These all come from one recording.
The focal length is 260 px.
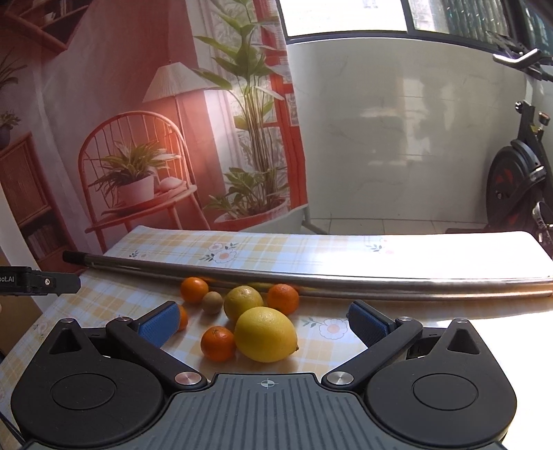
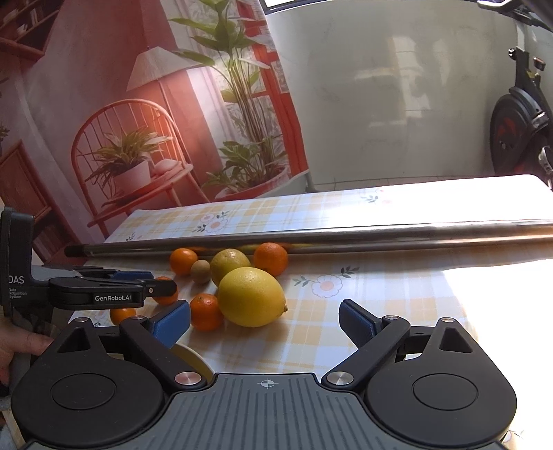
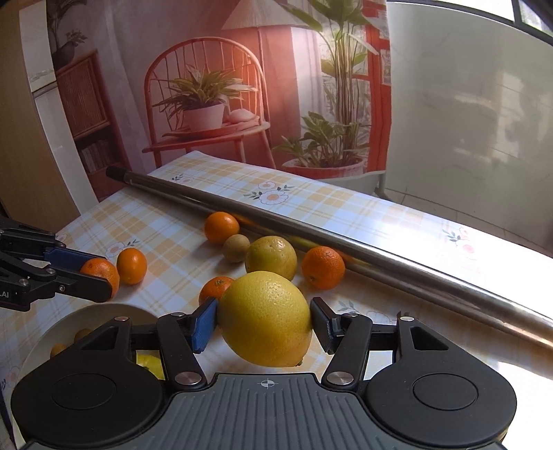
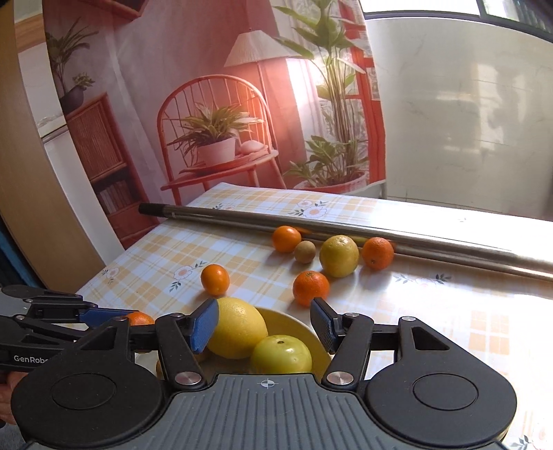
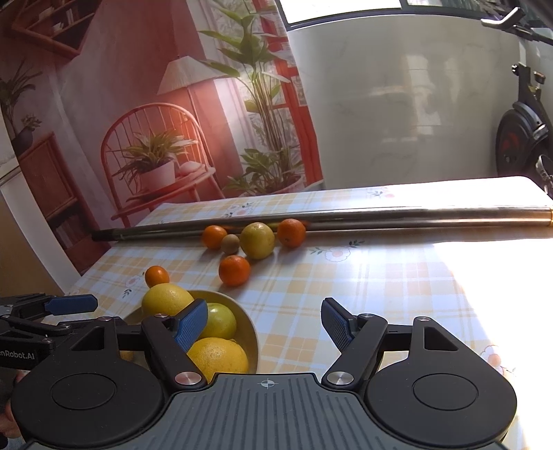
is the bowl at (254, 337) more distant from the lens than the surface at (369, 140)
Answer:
no
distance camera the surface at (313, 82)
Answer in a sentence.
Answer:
The depth is 110.7 cm.
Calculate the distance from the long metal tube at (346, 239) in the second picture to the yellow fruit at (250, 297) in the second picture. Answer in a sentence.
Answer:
The distance is about 12.1 cm.
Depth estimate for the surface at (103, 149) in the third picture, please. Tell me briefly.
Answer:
77.7 cm, roughly.
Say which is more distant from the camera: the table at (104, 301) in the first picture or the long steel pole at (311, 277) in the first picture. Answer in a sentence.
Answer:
The farther one is the table.
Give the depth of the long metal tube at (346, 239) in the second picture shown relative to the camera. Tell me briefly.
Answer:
26.5 cm or so.
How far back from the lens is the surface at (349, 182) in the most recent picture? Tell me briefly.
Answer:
Close to 137.5 cm.
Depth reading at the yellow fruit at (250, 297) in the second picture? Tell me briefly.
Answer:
Looks like 21.4 cm.
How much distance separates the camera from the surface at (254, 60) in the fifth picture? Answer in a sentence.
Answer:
I'd say 86.2 cm.
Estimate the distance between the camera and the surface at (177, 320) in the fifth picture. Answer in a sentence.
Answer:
I'd say 9.9 cm.
